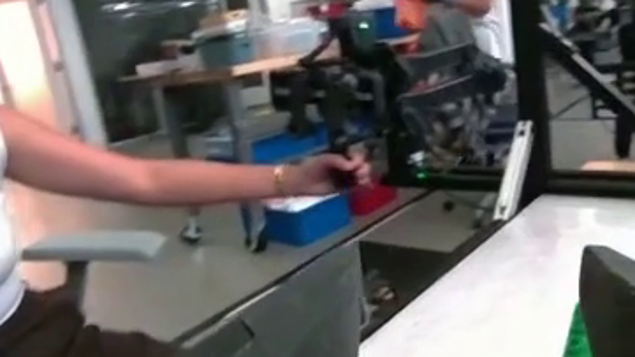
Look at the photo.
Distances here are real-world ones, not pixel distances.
As the crow flies, the spot at pixel (x=435, y=350) to the spot at pixel (x=226, y=37) is 2.56 m.
Taking depth into account, the spot at pixel (x=247, y=257) and the spot at pixel (x=614, y=273) are 2.97 m apart.
The spot at pixel (x=162, y=23) has a depth from the camera of 5.13 m.
